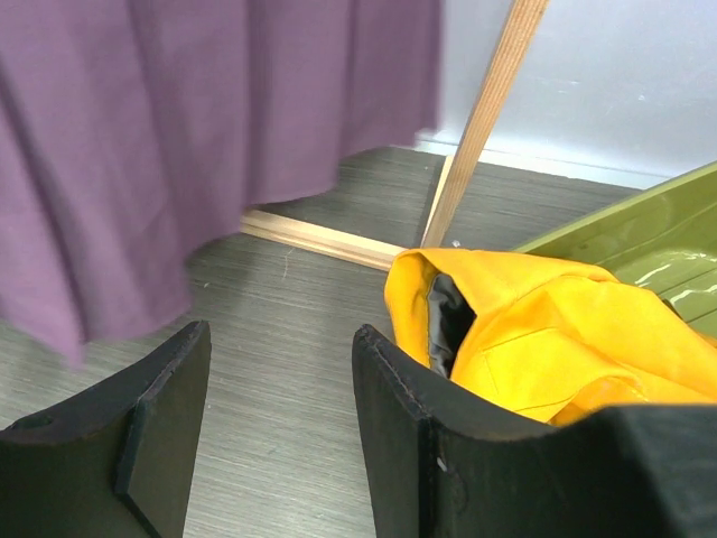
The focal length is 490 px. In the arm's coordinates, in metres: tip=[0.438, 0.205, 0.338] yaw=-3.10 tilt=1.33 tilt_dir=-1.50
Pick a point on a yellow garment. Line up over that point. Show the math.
Yellow garment: at (578, 344)
Where the gripper would land: (317, 448)
Gap right in the picture ≈ 0.165 m
Gap up in the picture ≈ 0.039 m
Picture right, in the arm's axes = (cos(yaw), sin(yaw)) = (cos(-3.10), sin(-3.10)) = (-0.999, -0.042)
Picture up, in the arm's axes = (-sin(yaw), cos(yaw)) = (0.042, -0.999)
Move = gap right × picture right + gap up × picture up = 0.165 × (-0.999, -0.042) + 0.039 × (0.042, -0.999) = (-0.163, -0.046) m
Target = tip + move = (0.438, 0.205) + (-0.163, -0.046) = (0.275, 0.159) m
Distance to move = √((-0.163)² + (-0.046)²) = 0.169 m
Lined up to begin with (within 0.02 m)? 0.169 ≥ 0.02, so no
